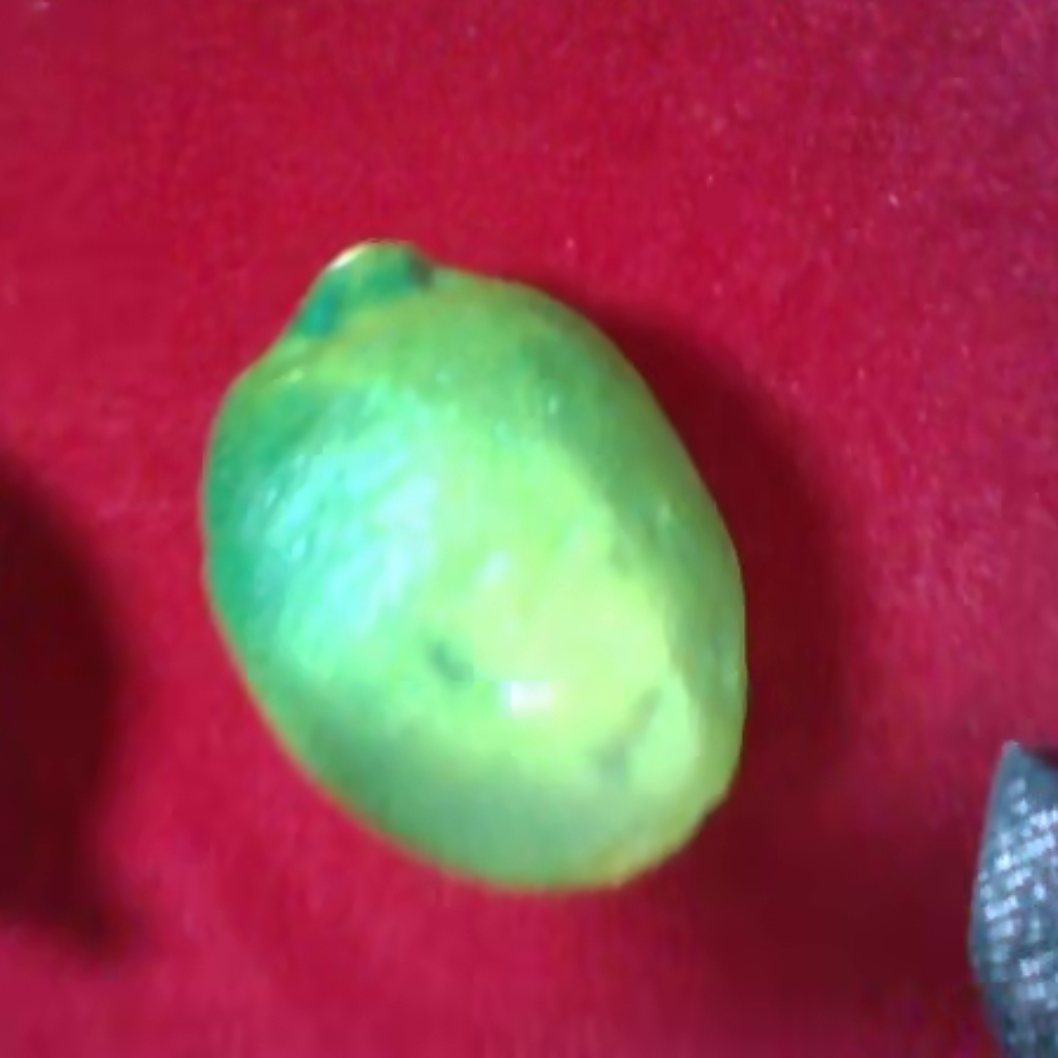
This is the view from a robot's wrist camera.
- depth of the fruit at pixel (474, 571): 0.155 metres.
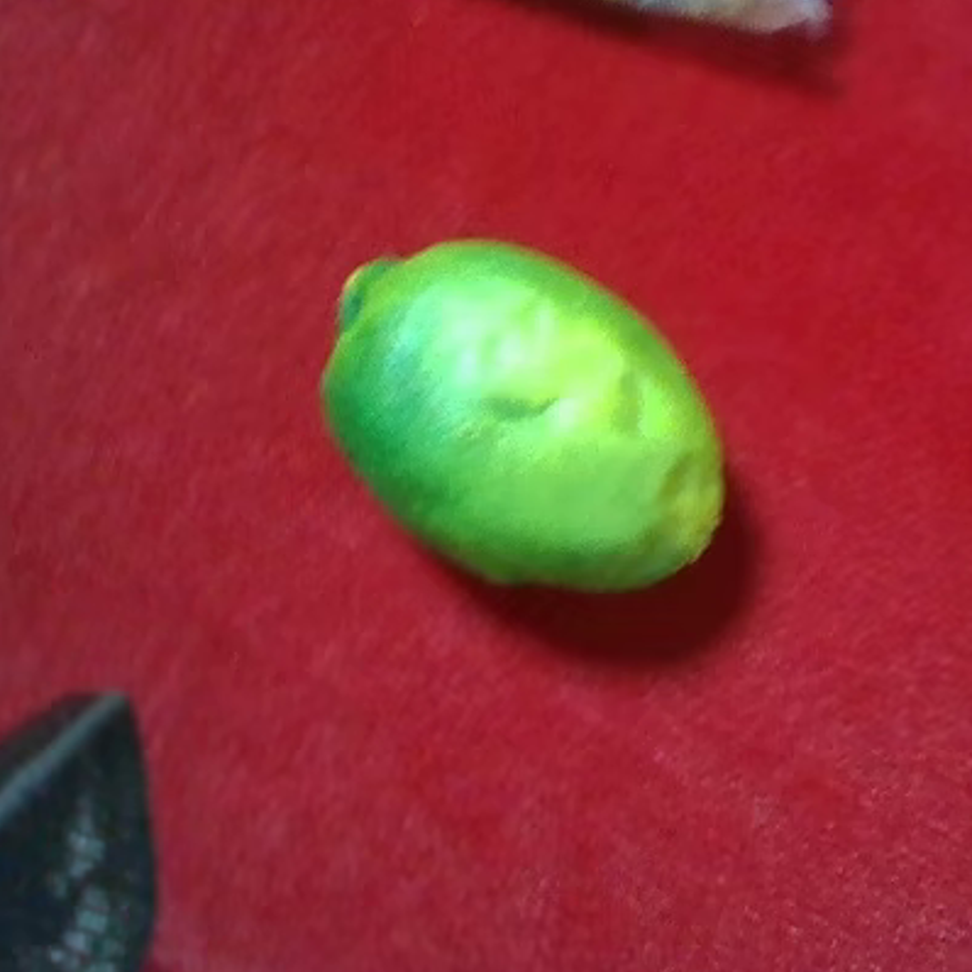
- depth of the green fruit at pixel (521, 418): 0.278 metres.
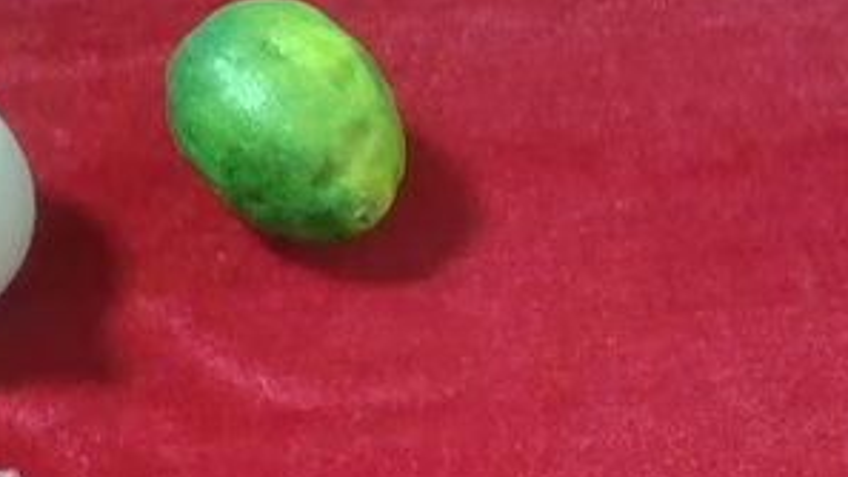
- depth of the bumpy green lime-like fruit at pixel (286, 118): 0.497 metres.
